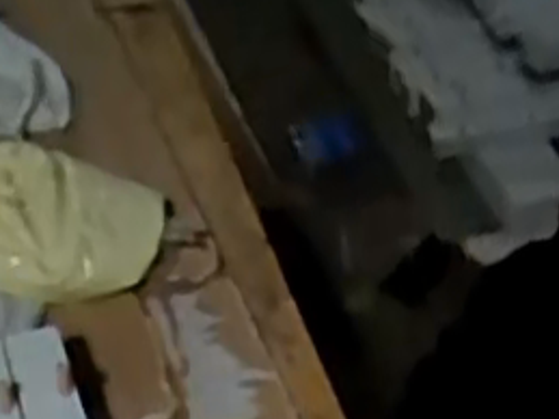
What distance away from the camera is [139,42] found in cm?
86.1

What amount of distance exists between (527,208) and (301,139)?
372 mm

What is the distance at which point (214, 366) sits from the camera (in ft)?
2.12

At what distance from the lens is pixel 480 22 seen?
170.6 centimetres

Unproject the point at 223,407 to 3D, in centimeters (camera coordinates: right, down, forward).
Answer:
(-2.8, 9.8, 63.1)

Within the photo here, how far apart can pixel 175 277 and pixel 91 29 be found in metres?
0.22

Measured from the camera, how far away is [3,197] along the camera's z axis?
0.67 meters

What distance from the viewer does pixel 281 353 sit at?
667mm

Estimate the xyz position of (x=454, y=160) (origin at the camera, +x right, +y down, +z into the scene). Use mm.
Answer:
(231, -64, 1730)

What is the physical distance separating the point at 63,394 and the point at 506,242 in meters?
1.36

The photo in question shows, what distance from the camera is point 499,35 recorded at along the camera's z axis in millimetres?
1708

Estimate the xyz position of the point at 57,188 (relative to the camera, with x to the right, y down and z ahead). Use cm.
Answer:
(-11.7, -1.1, 66.9)

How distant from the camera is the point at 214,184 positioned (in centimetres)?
74.5

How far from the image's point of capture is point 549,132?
5.931 feet

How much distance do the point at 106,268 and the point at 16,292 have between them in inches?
1.98

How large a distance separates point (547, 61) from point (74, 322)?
47.30 inches

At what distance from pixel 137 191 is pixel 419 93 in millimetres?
1065

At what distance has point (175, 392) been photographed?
0.63 meters
